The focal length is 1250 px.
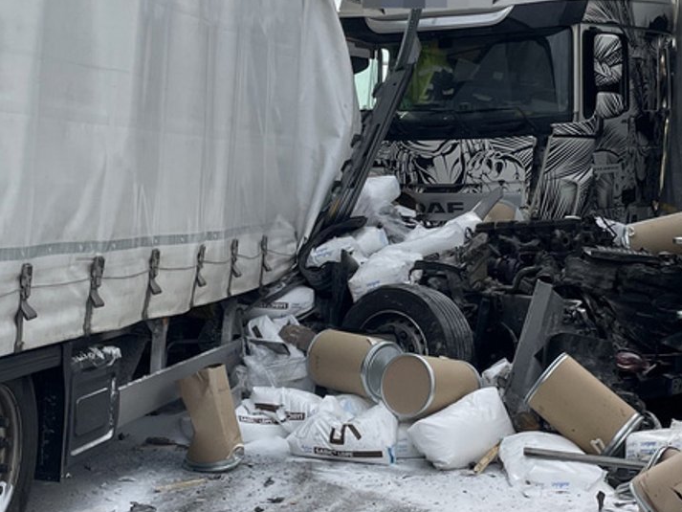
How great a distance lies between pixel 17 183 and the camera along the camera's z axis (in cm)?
526

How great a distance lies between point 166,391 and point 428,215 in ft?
15.2

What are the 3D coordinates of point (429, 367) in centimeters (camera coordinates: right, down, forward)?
(56, 71, 803)

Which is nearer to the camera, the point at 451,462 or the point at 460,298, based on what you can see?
the point at 451,462

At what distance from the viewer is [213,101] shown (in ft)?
25.7

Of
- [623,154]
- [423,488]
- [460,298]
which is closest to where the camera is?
[423,488]

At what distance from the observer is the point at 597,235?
10.7m

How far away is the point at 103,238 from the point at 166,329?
1.60m

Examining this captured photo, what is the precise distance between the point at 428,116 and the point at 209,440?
5.12 m

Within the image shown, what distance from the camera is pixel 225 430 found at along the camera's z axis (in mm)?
7699

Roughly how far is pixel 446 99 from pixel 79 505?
6.21 m

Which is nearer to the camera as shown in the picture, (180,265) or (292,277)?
(180,265)

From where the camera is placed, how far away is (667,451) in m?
7.08

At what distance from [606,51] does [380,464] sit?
5.13m

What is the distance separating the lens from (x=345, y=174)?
11025 mm

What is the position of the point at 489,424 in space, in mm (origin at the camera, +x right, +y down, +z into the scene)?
(914, 1035, 7772)

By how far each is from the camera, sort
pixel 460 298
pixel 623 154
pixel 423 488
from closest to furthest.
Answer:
pixel 423 488 → pixel 460 298 → pixel 623 154

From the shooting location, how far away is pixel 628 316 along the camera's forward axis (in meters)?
9.25

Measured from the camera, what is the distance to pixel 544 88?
11290 millimetres

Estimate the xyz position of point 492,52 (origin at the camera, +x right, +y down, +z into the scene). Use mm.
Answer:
(1418, -1915, 11653)

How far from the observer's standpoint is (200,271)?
7.83 meters

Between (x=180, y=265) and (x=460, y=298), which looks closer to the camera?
(x=180, y=265)

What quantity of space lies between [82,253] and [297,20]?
439cm
